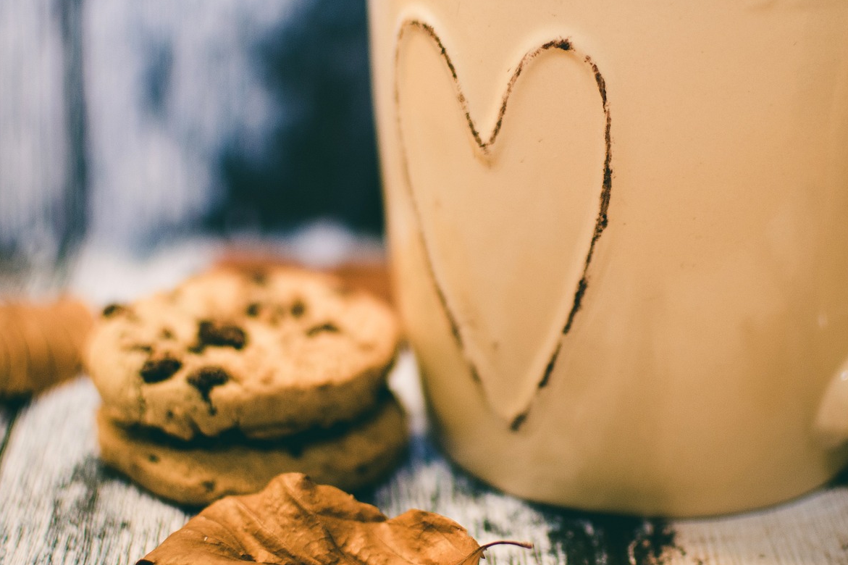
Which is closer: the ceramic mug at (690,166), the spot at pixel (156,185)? the ceramic mug at (690,166)
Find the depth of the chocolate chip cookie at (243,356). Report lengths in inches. 10.5 in
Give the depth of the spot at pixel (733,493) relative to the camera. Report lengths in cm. 26.5 cm
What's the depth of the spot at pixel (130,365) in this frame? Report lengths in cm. 25.9 cm
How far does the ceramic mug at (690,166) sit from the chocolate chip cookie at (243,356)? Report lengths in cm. 8.1 cm
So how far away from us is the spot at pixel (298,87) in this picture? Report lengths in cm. 34.9 cm
